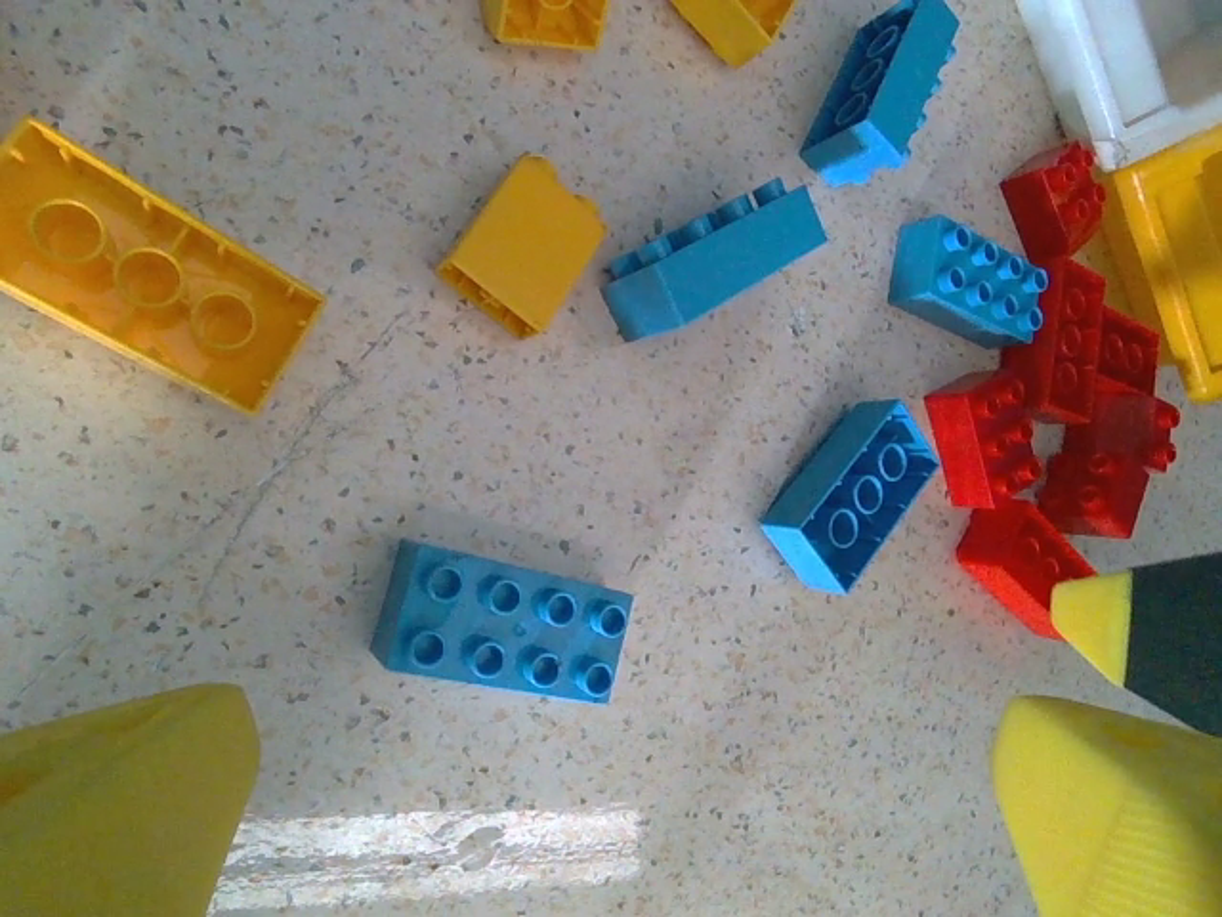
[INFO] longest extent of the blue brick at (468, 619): 6.5 cm.
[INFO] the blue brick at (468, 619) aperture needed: 3.1 cm.
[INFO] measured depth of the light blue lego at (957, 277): 27.4 cm.
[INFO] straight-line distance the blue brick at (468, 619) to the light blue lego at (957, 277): 21.4 cm.
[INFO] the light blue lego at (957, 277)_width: 3.6 cm.
